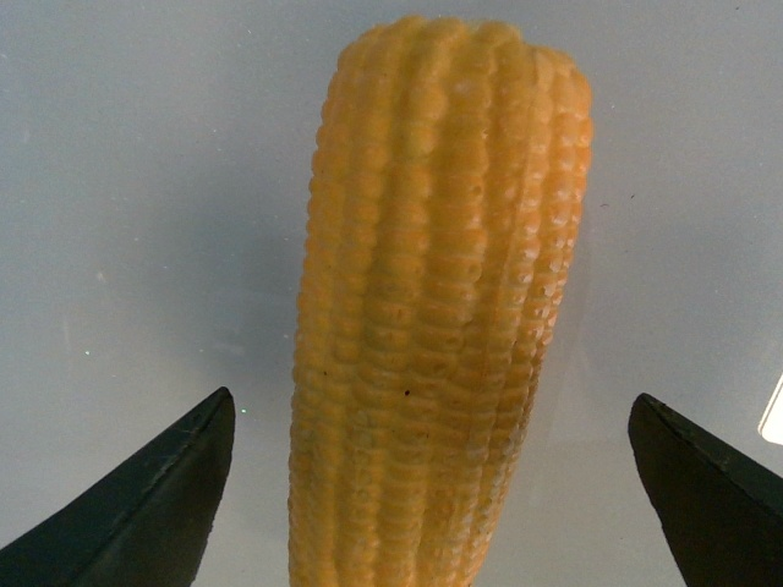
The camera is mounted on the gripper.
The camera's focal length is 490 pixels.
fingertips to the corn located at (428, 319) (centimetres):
2.9
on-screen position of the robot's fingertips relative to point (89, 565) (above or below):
above
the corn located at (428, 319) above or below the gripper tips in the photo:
above
